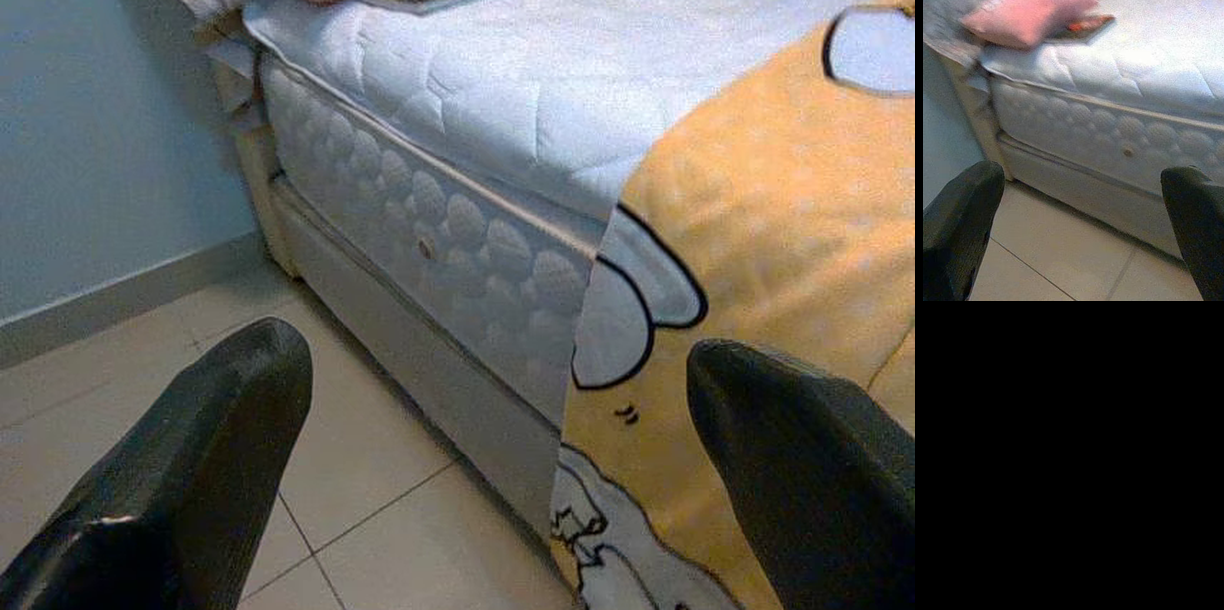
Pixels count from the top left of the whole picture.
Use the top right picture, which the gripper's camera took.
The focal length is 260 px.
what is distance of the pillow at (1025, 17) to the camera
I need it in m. Its depth is about 0.678 m.
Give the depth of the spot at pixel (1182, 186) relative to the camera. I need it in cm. 8.6 cm, roughly.
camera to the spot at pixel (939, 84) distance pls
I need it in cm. 89.1 cm or so.
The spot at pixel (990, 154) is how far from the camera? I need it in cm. Depth: 107.7 cm.
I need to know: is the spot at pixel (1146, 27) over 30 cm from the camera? yes
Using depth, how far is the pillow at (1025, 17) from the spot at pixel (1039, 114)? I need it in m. Best guess: 0.262 m.
